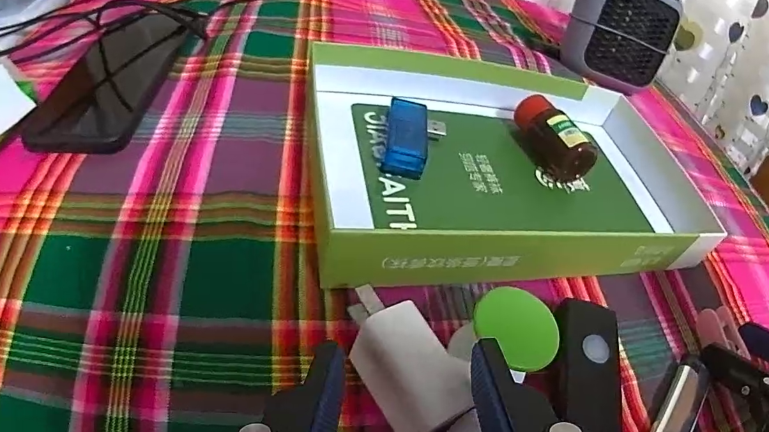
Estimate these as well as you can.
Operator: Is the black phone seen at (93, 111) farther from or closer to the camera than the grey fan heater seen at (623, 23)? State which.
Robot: closer
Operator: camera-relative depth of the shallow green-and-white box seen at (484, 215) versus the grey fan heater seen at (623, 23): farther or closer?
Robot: closer
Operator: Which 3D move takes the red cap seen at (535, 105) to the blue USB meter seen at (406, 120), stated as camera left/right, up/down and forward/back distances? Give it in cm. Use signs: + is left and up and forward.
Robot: 8.1, -2.1, -2.9
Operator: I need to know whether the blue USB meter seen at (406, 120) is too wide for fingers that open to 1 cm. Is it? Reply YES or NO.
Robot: YES
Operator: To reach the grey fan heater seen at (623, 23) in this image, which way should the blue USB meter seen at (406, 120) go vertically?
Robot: up
